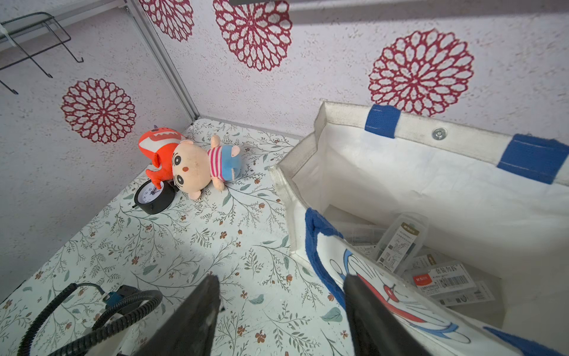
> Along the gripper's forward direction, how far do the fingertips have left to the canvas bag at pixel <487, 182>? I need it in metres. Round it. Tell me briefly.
Roughly 0.13 metres.
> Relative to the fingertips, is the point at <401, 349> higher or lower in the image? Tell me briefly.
The point at <401, 349> is lower in the image.
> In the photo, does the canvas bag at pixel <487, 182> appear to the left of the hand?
No.
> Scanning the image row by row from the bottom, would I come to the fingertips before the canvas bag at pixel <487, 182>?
Yes.
